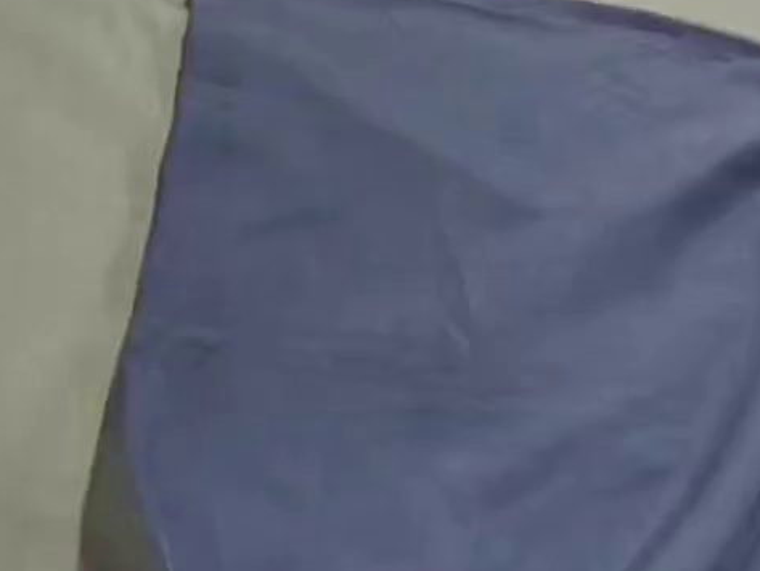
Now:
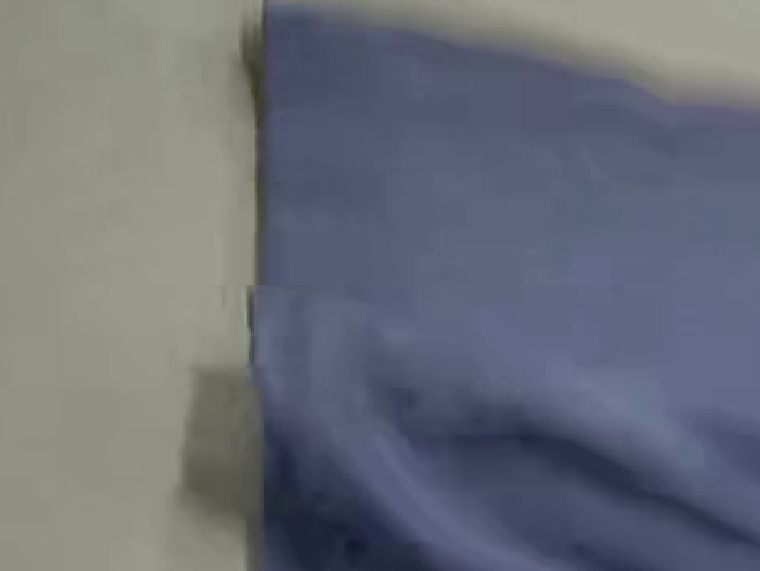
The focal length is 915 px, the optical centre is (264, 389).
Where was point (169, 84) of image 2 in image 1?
[13, 148]
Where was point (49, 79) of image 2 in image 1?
out of view
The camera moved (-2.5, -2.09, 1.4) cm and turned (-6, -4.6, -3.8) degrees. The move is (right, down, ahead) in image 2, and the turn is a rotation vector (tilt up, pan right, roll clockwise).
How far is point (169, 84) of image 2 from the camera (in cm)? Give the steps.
Match in image 1: (13, 148)
Lens distortion: too large to triangulate
Depth ≈ 27.8 cm
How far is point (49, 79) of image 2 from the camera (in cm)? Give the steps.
Match in image 1: out of view, so can't triangulate
Depth ≈ 27.3 cm
